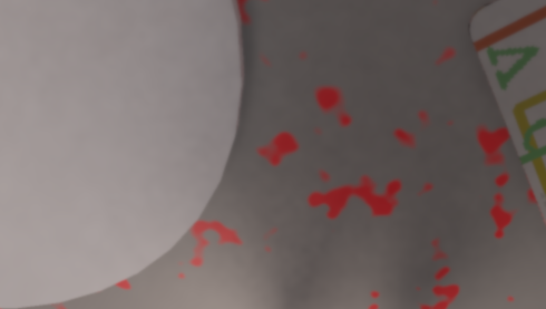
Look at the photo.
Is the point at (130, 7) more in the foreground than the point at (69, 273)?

Yep.

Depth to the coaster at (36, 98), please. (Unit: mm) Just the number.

85

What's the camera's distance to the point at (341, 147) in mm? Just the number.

90

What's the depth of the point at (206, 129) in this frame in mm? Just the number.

85

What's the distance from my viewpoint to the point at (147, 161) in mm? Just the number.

89

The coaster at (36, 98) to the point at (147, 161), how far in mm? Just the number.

19

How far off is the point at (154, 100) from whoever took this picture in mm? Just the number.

84

